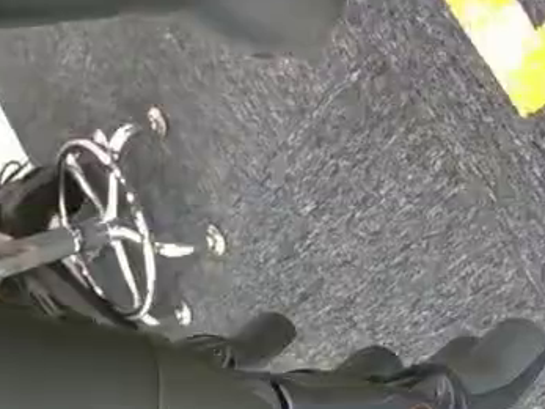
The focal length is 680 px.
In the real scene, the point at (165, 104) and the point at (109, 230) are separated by twenty-four centimetres, point to point.
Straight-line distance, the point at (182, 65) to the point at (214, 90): eight centimetres.
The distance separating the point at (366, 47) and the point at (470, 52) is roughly thirteen centimetres.
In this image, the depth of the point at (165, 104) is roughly one hundred eight centimetres.
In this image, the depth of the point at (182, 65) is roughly one hundred three centimetres.
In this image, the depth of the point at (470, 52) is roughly sixty-six centimetres.
